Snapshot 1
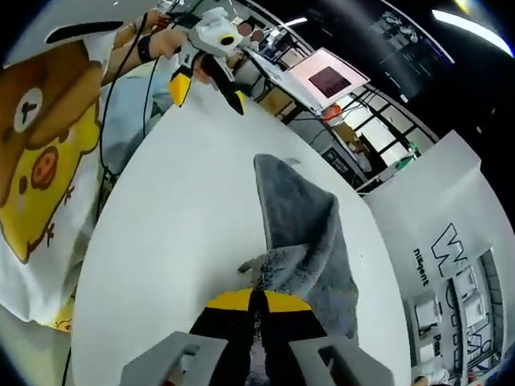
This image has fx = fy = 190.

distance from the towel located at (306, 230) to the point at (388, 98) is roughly 481.2 cm
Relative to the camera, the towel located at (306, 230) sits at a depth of 32.3 cm.
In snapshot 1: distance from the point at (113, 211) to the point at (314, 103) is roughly 66.8 cm
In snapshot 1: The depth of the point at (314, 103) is 60.1 cm.
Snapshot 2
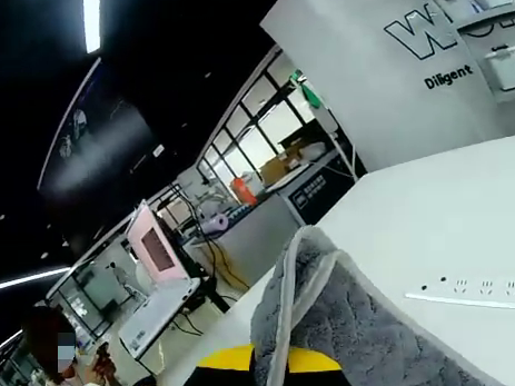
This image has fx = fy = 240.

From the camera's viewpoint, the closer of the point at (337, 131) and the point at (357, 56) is the point at (357, 56).
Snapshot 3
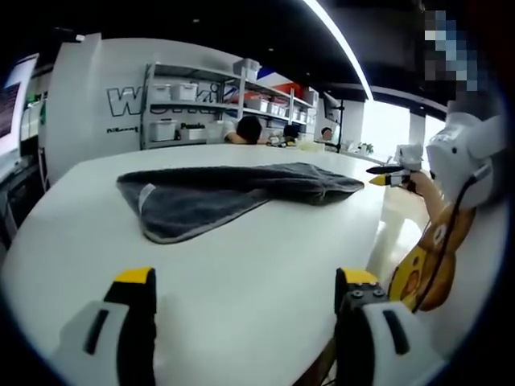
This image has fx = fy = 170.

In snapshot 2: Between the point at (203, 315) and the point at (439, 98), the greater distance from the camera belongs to the point at (203, 315).
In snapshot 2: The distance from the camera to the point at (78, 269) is 445.8 cm.
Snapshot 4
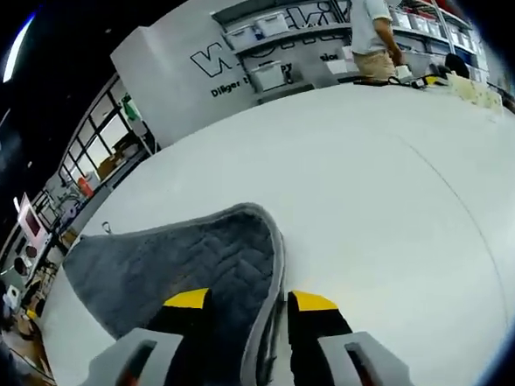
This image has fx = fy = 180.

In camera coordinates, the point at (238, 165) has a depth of 33.8 cm.
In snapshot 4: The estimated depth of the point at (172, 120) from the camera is 231.1 cm.
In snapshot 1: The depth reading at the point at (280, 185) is 35.3 cm.
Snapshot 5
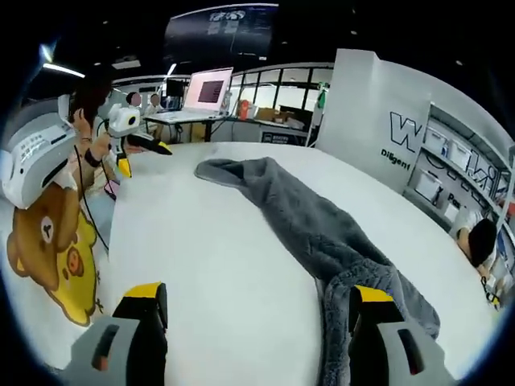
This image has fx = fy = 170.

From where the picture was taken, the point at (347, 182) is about 62.6 cm away.
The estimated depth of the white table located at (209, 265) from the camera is 20.7 cm.
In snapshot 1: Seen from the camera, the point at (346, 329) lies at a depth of 23.0 cm.
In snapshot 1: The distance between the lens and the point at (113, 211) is 13.4 cm.
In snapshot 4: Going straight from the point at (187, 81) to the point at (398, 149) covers 257.6 cm.
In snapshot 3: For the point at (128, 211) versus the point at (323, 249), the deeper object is the point at (128, 211).
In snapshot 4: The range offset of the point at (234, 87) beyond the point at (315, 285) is 196.6 cm.
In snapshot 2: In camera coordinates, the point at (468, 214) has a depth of 31.3 cm.
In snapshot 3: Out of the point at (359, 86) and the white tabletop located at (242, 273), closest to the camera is the white tabletop located at (242, 273).
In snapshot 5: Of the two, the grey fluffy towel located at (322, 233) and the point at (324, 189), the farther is the point at (324, 189).
